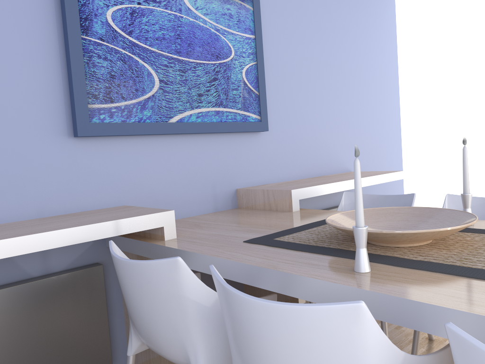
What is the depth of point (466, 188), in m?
1.629
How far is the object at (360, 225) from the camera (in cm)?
114.4
